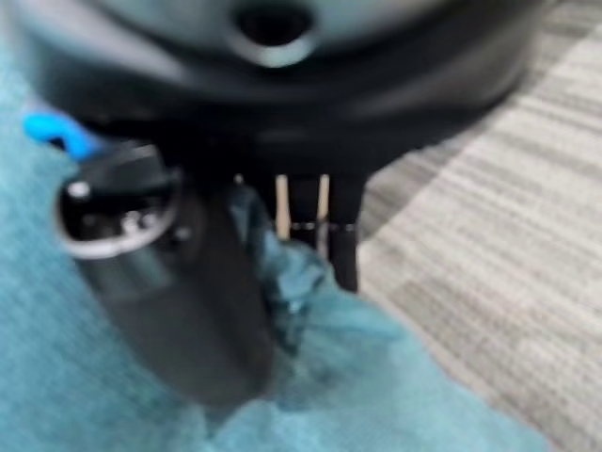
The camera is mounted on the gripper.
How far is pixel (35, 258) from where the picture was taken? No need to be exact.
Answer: Along the camera's viewing axis, pixel (35, 258) is 0.07 m out.
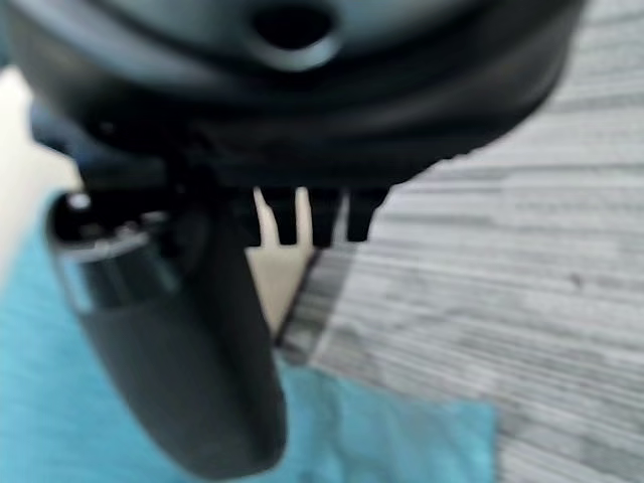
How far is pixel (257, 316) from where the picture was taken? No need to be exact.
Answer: Along the camera's viewing axis, pixel (257, 316) is 0.06 m out.
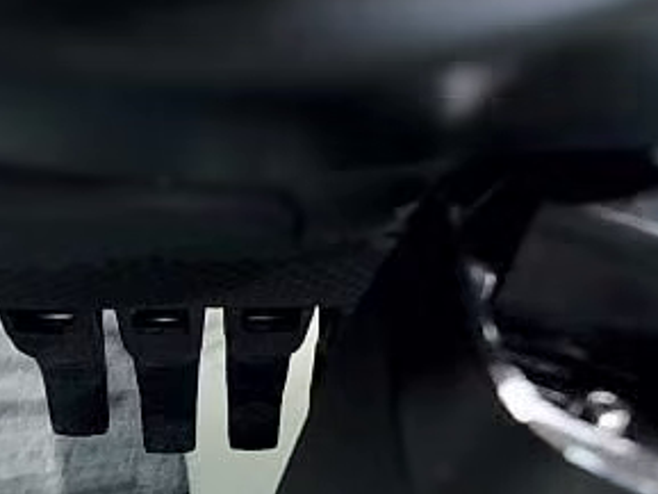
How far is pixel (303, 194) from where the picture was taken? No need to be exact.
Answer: Along the camera's viewing axis, pixel (303, 194) is 0.06 m out.
